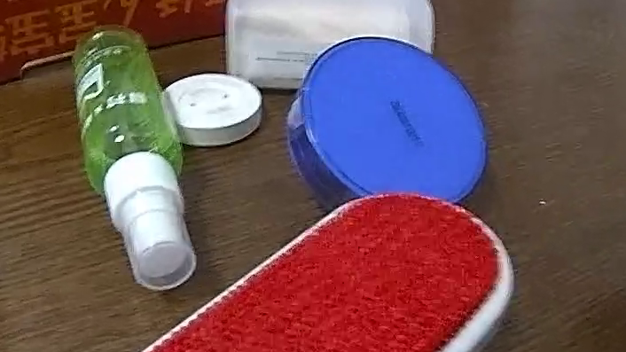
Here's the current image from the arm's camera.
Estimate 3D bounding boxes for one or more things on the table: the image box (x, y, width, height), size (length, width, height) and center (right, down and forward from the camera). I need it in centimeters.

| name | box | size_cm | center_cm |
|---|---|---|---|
| white round cap | [104, 152, 92, 139] | [3.9, 2.1, 2.6] | [-4.8, 1.7, 18.9] |

